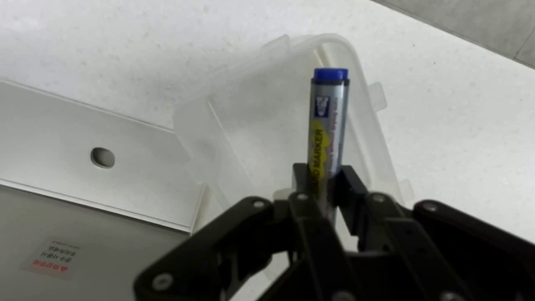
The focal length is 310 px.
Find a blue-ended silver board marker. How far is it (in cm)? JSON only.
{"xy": [329, 85], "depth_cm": 14.1}
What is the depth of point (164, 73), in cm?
25.2
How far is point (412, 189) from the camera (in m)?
0.30
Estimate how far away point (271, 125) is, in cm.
27.2
